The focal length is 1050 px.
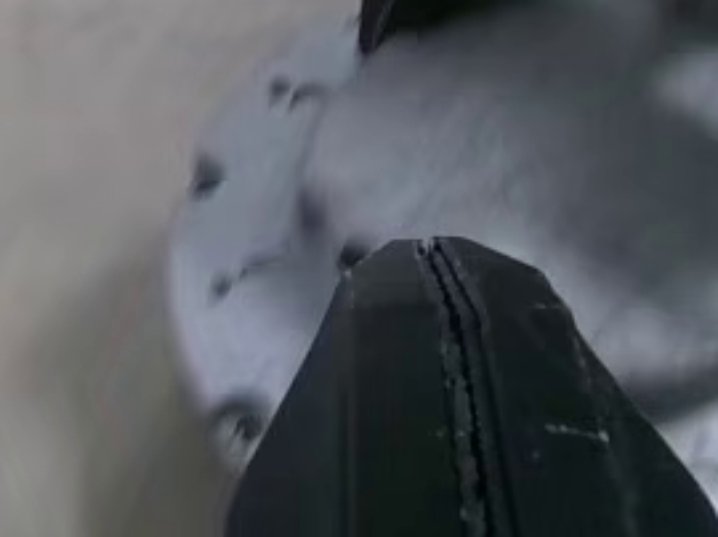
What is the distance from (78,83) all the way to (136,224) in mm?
35

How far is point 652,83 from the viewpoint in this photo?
11.9 centimetres

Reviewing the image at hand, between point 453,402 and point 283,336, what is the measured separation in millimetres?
44

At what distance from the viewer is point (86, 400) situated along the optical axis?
135 mm

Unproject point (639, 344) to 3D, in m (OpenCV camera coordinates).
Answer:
(0.026, 0.007, 0.100)

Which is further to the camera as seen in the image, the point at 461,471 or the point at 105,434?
the point at 105,434

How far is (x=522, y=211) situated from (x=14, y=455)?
70 millimetres

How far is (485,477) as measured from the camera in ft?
0.21

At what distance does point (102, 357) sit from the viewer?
139 millimetres

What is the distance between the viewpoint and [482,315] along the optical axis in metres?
0.08

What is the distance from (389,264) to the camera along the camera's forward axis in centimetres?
8.9

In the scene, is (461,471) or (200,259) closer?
(461,471)

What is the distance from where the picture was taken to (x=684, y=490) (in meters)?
0.07

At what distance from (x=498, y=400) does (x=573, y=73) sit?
0.206ft

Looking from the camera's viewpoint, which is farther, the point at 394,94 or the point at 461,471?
the point at 394,94

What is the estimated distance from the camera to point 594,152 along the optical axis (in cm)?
11.4

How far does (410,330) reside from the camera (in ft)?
0.25

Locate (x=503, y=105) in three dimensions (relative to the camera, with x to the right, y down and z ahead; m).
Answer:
(0.016, -0.019, 0.119)

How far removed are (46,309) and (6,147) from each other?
3.5 centimetres

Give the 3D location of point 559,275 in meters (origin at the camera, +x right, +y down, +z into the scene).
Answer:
(0.020, 0.001, 0.105)

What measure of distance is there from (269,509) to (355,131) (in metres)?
0.06
